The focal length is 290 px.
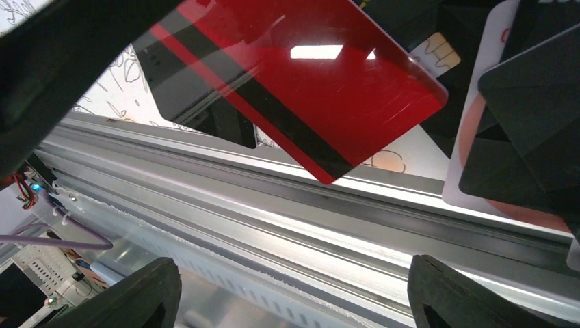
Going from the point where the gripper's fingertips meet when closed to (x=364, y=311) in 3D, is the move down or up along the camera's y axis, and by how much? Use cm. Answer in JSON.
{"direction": "down", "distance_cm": 4.5}

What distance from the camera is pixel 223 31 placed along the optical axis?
0.283ft

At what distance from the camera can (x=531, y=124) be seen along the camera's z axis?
0.062m

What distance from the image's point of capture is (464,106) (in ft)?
0.217

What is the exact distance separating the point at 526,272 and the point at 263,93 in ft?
0.335

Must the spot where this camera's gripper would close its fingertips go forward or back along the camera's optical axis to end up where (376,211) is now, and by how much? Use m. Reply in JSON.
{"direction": "forward", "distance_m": 0.021}

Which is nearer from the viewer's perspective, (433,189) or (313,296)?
(433,189)

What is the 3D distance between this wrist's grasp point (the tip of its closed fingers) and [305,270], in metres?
0.071

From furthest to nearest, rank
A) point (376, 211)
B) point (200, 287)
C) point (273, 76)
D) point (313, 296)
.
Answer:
point (200, 287), point (313, 296), point (376, 211), point (273, 76)

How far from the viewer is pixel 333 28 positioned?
0.070m

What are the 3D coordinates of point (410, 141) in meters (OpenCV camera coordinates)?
(0.033, -0.007, 0.081)

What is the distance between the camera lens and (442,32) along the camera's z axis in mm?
59

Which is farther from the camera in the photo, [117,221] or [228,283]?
[117,221]

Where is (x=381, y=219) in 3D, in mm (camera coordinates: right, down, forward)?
(35, 21, 114)

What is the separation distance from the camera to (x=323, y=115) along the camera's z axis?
88mm

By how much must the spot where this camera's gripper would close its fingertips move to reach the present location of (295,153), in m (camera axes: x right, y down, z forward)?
(0.000, -0.039, 0.009)

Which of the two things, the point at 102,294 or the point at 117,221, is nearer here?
the point at 102,294

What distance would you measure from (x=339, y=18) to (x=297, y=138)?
4.1 cm

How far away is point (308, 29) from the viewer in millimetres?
73

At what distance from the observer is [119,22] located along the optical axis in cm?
5.7

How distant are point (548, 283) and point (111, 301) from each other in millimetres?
123

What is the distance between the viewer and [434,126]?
73 mm

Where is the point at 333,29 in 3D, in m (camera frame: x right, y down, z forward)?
(0.010, -0.033, 0.070)

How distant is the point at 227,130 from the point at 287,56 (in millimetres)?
47

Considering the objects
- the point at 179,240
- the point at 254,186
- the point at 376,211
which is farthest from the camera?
the point at 179,240

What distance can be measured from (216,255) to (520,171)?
0.632 feet

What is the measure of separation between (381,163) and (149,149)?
147mm
